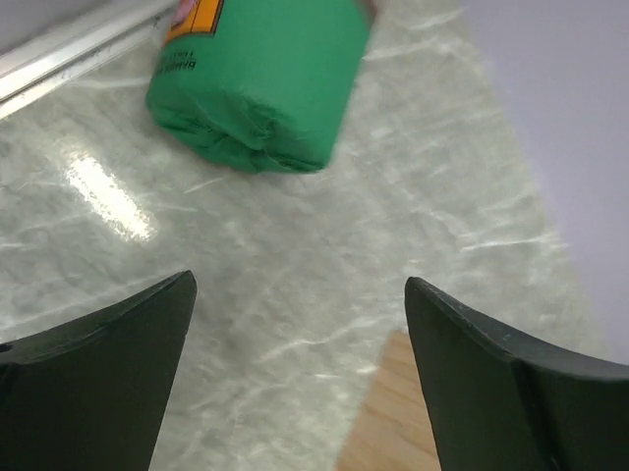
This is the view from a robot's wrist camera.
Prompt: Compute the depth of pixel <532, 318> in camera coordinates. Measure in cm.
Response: 49.3 cm.

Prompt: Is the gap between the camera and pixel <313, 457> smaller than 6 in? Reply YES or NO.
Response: NO.

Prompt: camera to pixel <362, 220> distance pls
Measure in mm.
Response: 348 mm.

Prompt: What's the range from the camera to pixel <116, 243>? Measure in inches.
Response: 9.7 in.

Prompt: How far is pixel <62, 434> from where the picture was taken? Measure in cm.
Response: 7.3 cm.

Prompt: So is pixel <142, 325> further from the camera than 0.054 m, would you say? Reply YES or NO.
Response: YES.

